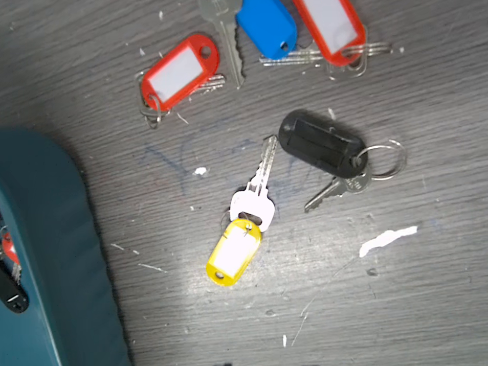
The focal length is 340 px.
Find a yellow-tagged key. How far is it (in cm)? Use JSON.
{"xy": [237, 246], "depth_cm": 20.7}
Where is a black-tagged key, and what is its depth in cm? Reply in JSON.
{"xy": [315, 140], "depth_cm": 18.2}
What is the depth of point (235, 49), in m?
0.179
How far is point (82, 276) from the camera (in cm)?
20.2
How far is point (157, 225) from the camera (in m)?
0.222
